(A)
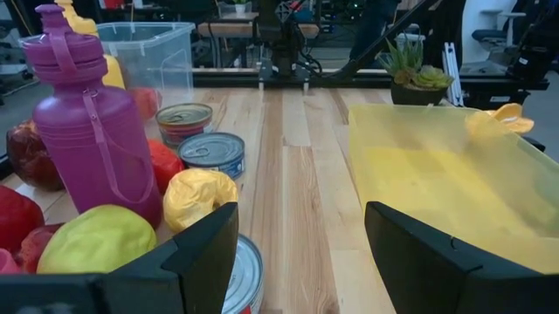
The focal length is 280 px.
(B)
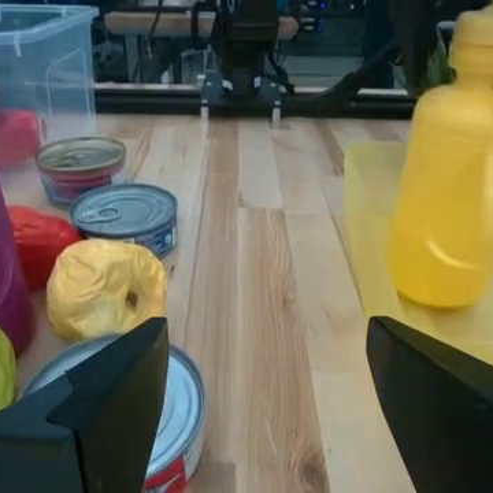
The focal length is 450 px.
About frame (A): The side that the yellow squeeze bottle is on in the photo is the left.
